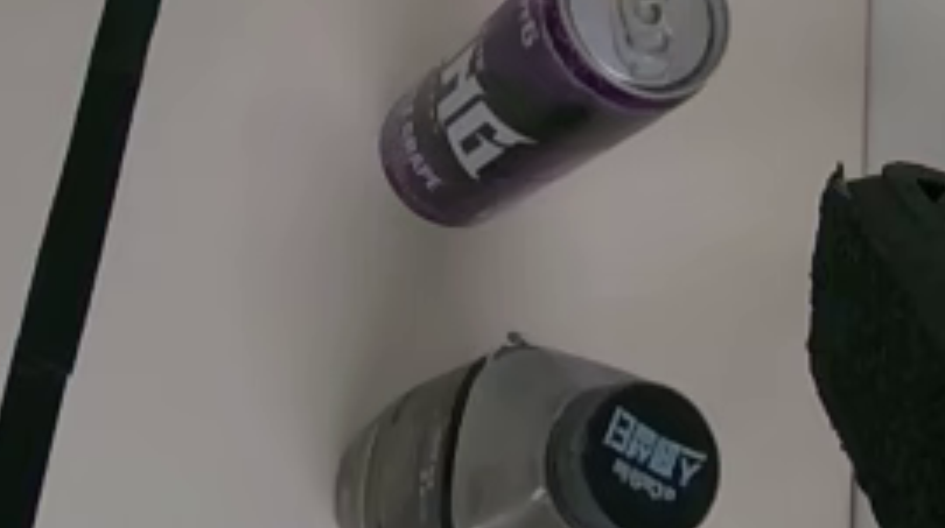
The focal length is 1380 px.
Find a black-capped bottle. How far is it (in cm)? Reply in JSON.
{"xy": [537, 473], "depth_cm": 34.1}
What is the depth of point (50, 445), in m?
0.437
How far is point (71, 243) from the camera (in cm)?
45.9
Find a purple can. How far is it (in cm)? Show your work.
Position in the image: (607, 36)
Endpoints: (505, 7), (600, 150)
Apparent size = √((600 - 505)² + (150 - 7)²) = 172 px
Real size ≈ 5.1 cm
Distance = focal length · real size / apparent size = 1380 · 5.1 / 172 = 40.9 cm
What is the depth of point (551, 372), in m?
0.365
